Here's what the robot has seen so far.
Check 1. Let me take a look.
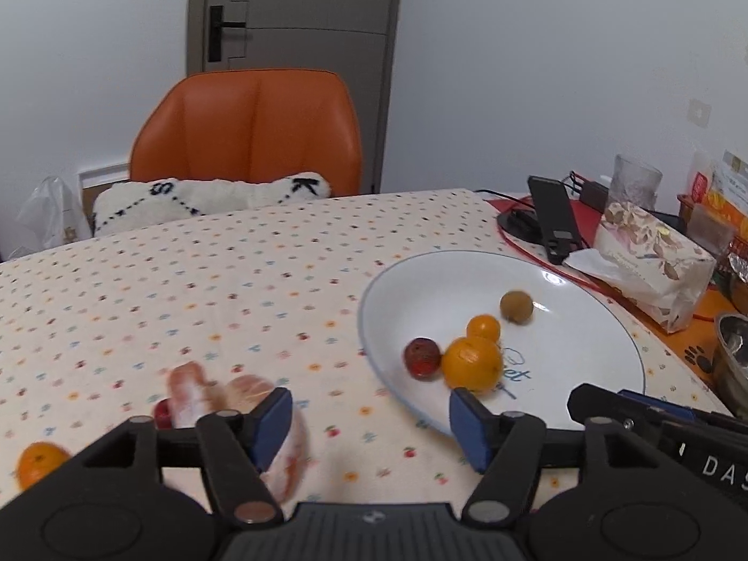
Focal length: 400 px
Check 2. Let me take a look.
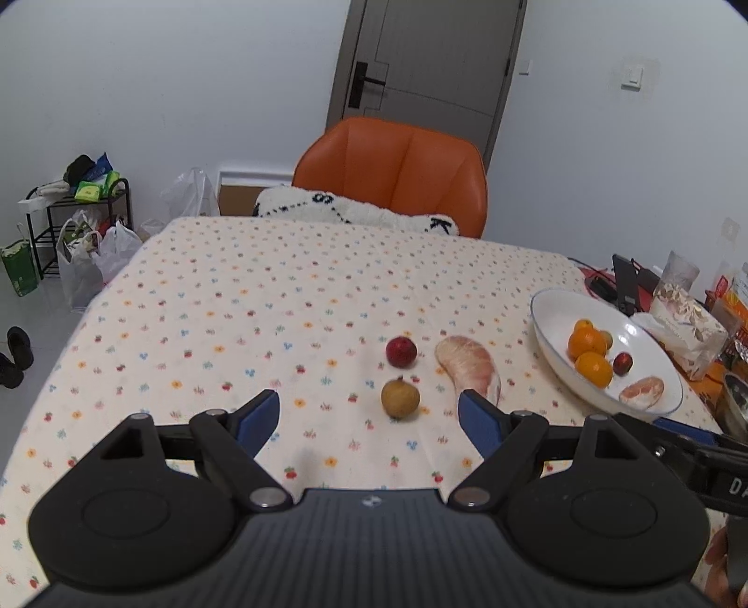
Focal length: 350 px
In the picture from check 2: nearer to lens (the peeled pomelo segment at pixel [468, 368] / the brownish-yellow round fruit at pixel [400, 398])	the brownish-yellow round fruit
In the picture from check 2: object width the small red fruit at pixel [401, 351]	2.6 centimeters
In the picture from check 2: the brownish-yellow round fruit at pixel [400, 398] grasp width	2.8 centimeters
